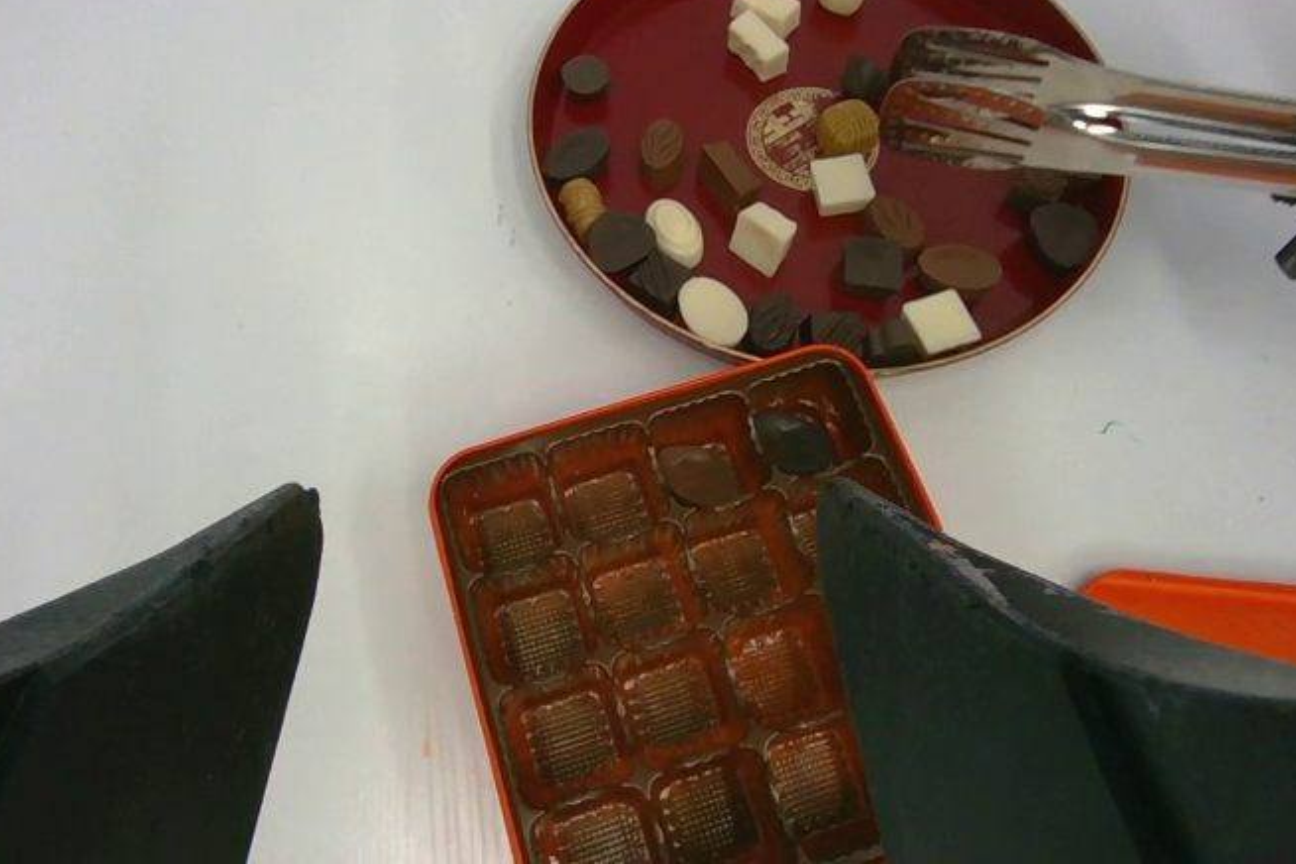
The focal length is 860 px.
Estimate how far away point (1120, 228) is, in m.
0.429
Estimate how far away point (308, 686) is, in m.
0.359
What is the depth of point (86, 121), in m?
0.491
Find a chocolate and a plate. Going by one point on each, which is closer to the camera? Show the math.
Chocolate: pixel (577, 159), depth ≈ 44.0 cm
Plate: pixel (647, 20), depth ≈ 49.3 cm
Comparison: 44.0 < 49.3
Closer to the camera: chocolate
